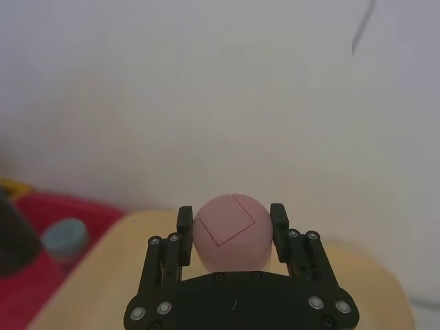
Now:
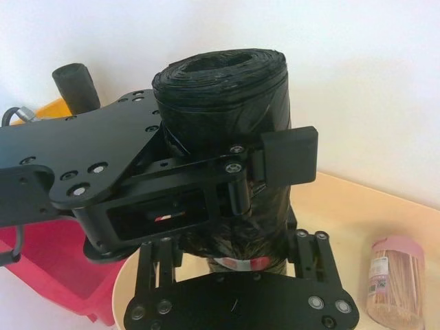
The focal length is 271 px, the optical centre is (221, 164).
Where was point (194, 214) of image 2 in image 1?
moved
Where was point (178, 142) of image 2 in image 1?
moved
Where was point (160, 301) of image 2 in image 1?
on the gripper
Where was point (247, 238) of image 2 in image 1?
moved
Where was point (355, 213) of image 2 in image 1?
hidden
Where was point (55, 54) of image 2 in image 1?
out of view
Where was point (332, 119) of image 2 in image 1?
[215, 175]
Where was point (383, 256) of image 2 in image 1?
hidden
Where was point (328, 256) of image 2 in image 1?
on the gripper
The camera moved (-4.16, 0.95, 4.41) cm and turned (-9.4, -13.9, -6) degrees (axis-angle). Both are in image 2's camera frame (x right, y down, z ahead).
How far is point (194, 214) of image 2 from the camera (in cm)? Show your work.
In image 1: it moved, so can't triangulate
Estimated depth ≈ 7.7 cm
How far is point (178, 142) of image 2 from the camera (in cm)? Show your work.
In image 1: it moved, so can't triangulate
Estimated depth ≈ 8.3 cm
